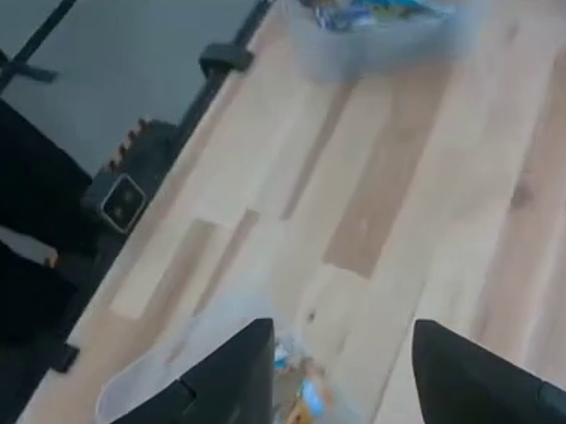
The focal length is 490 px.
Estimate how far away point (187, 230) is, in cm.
46.6
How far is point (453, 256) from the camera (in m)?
0.413
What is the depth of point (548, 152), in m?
0.441
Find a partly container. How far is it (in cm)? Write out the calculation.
Position in the image: (337, 54)
Edges: (289, 30), (476, 30)
Span in the image = 476 - 289 = 187 px
Real span: about 19.8 cm
Depth = focal length * real span / span in the image = 490 * 19.8 / 187 = 51.9 cm
